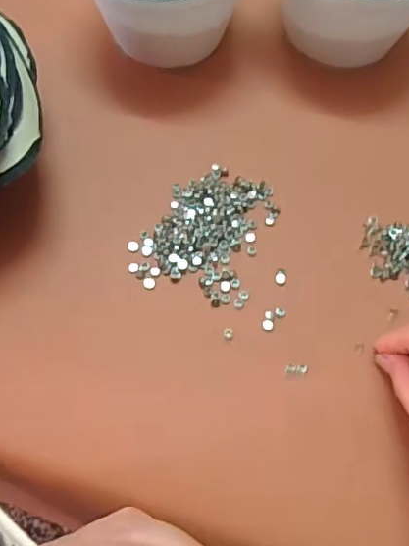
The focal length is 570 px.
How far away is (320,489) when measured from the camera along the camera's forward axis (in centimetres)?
33.0

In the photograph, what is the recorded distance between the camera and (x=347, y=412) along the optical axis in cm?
33.9

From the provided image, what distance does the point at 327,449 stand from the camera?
13.19 inches

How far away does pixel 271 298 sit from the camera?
361 mm

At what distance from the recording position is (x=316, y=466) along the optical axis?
0.33m

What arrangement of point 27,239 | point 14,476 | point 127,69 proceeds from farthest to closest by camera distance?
point 127,69 → point 27,239 → point 14,476

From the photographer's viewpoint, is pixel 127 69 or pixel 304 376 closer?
pixel 304 376

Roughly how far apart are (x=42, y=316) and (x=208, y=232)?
0.12 m

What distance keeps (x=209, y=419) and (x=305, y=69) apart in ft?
0.92

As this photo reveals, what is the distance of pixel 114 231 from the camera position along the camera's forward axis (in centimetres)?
37.3

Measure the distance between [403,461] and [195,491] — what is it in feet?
0.40

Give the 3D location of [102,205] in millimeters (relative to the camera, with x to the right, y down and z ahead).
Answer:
(-68, -45, 379)

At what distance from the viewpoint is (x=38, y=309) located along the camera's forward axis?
13.89 inches

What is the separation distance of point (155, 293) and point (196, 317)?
3.1cm

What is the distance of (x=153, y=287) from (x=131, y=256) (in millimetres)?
26

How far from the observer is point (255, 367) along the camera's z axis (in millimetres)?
346

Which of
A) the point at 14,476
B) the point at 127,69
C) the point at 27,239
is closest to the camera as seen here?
the point at 14,476

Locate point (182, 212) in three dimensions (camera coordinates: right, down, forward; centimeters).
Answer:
(-1.5, -4.0, 38.0)

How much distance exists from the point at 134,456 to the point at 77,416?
4.1 centimetres

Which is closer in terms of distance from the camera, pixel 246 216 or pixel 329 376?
pixel 329 376

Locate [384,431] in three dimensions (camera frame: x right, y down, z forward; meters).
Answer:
(0.105, 0.092, 0.333)

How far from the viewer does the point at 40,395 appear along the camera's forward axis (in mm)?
338

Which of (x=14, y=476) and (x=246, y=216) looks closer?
(x=14, y=476)
